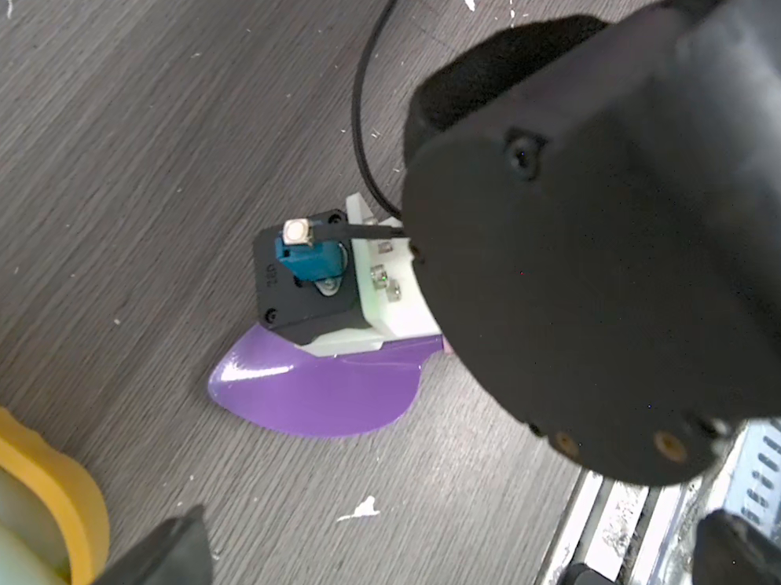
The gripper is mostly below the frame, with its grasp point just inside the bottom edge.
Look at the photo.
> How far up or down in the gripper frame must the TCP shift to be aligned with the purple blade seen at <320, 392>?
Down: 3.2 inches
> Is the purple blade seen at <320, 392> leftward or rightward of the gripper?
Left
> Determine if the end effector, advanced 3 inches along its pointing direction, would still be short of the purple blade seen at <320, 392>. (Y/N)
Y
